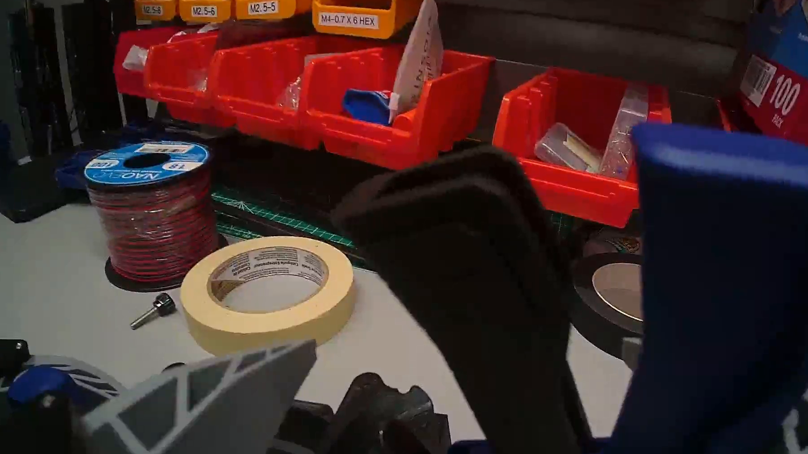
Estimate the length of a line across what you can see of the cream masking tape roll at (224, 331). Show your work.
Physical span ~ 11.1 cm
Opposite edges: (181, 302), (354, 284)
Apparent span = sqrt((354 - 181)**2 + (302 - 284)**2) = 174 px
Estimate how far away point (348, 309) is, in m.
0.30
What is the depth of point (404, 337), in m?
0.29
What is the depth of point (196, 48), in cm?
39.8
